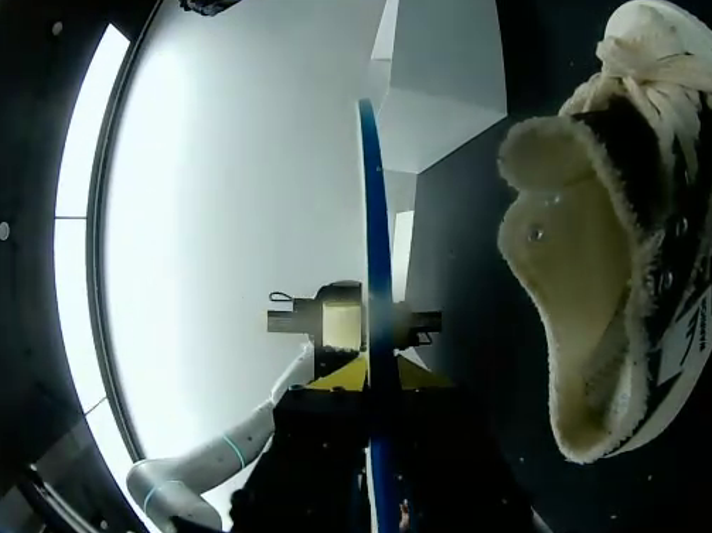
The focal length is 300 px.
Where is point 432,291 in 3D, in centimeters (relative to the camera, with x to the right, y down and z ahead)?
(13.4, 4.6, 51.3)

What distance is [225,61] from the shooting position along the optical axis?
113.0 centimetres

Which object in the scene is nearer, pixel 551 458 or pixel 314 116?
pixel 551 458

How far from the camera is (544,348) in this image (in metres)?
0.21

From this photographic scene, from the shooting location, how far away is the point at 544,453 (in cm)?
17.7

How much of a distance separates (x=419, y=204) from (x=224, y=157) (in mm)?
997

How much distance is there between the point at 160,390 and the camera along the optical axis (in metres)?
1.32

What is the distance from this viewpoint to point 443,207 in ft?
1.57

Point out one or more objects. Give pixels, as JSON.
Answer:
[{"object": "insole", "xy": [375, 272]}, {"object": "shoe", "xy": [637, 200]}]

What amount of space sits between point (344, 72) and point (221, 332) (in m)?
1.36

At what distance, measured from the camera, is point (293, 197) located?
123.3cm

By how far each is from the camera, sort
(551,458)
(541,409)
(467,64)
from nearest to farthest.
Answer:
(551,458)
(541,409)
(467,64)

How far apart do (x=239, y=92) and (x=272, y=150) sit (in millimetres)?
364

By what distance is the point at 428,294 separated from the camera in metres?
0.53

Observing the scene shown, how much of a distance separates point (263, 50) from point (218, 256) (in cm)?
103.5

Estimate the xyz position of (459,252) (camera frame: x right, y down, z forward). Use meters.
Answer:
(0.146, -0.020, 0.406)

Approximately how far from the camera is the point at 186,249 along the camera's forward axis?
1.23 metres

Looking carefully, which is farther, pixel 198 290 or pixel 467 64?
pixel 198 290
